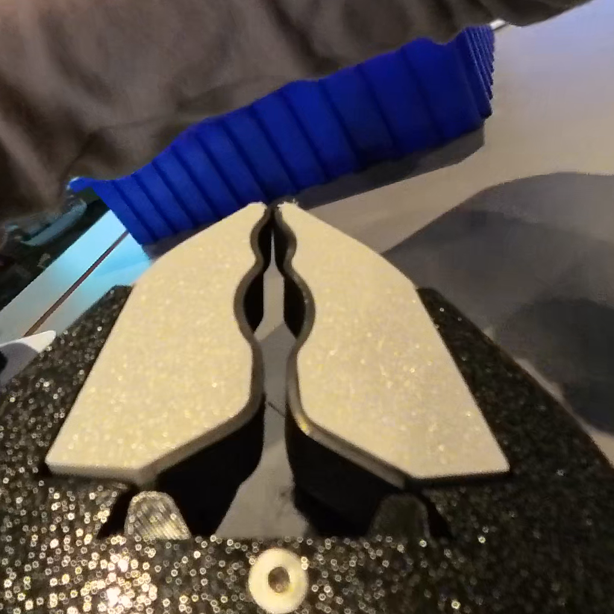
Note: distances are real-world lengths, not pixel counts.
> What's the as-the-crow-flies distance from the spot at pixel (132, 349) to the spot at pixel (323, 397)?
around 3.3 cm
> How far does the spot at pixel (491, 495) sit from the spot at pixel (83, 46)?
around 16.5 cm
> Measure how far the spot at pixel (137, 543) and the spot at pixel (326, 356) are from each other.
around 3.9 cm
> Estimate how far from the lens the spot at pixel (308, 422) is.
around 7.4 cm
